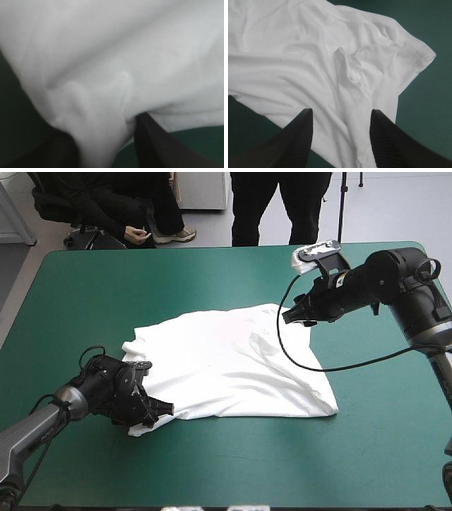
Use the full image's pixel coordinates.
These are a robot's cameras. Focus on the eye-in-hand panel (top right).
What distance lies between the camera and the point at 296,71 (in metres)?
0.371

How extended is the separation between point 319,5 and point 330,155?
32.1cm

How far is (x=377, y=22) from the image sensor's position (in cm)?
37.1

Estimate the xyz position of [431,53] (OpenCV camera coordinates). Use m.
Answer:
(0.181, -0.045, 0.342)

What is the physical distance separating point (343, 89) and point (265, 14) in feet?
0.855

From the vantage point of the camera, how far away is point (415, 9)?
0.377 metres

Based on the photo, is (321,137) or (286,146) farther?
(321,137)

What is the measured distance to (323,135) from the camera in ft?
1.123

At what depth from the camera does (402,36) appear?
36.1cm

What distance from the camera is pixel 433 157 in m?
0.067

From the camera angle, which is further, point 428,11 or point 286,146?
point 428,11

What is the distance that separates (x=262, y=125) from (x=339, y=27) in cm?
26.7

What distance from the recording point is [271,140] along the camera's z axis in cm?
7.9

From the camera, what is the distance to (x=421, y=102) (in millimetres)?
333

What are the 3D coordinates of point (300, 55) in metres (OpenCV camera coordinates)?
(-0.085, -0.045, 0.377)

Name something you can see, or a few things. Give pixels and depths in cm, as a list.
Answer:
- T-shirt [297,52]: 38.1 cm

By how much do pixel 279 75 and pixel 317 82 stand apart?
86 mm
